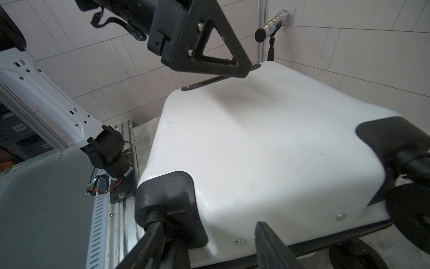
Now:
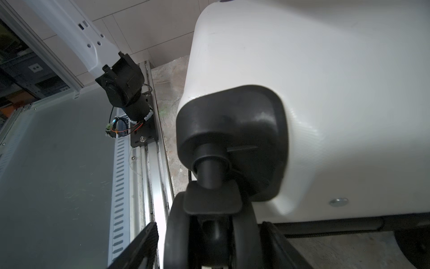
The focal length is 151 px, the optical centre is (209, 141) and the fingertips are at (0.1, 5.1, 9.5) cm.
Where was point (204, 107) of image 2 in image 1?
[151, 187]
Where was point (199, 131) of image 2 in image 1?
[147, 204]
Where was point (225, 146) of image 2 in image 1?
[165, 211]
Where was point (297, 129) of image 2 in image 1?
[200, 201]
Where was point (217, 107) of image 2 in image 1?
[159, 187]
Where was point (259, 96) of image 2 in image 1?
[182, 179]
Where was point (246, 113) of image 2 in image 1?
[175, 190]
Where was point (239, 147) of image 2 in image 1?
[175, 211]
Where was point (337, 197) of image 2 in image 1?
[238, 239]
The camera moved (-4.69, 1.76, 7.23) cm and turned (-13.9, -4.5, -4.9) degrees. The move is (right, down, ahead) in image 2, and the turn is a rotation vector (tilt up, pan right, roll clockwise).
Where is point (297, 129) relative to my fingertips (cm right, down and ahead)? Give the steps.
Same point in image 1: (200, 201)
Lens distortion: small
Corrected for the turn = (200, 201) rotated by (13.9, 4.5, 4.9) degrees = (209, 161)
Disparity in x = 209 - 297 = -88 px
Pixels from centre = 209 - 209 = 0 px
Depth = (focal length × move right - pixels from centre × move ahead) / disparity = (151 × (-4.69) - 0 × 7.23) / (-88) = (-708.19 - 0) / (-88) = -708.19 / (-88) = 8.0 cm
Right of the camera = (x - centre x) × depth / focal length = (297 - 209) × 8.0 / 151 = 4.7 cm
Down from the camera = (y - centre y) × depth / focal length = (129 - 141) × 8.0 / 151 = -0.6 cm
Offset = (right, down, depth) - fingertips = (4.7, -0.6, 8.0) - (0.1, 5.1, 9.5) = (4.6, -5.7, -1.5) cm
Between the fingers? no
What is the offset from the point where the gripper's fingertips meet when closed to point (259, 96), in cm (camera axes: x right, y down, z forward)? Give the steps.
Same point in image 1: (182, 179)
Lens distortion: small
Corrected for the turn = (182, 179) rotated by (13.9, 4.5, 4.9) degrees = (193, 140)
Disparity in x = 193 - 259 = -66 px
Pixels from centre = 193 - 209 = -16 px
Depth = (focal length × move right - pixels from centre × move ahead) / disparity = (151 × (-4.69) - (-16) × 7.23) / (-66) = (-708.19 - (-115.68)) / (-66) = -592.51 / (-66) = 9.0 cm
Right of the camera ≈ 3.0 cm
Down from the camera ≈ -2.5 cm
Offset = (right, down, depth) - fingertips = (3.0, -2.5, 9.0) - (0.1, 5.1, 9.5) = (2.9, -7.6, -0.5) cm
Between the fingers? no
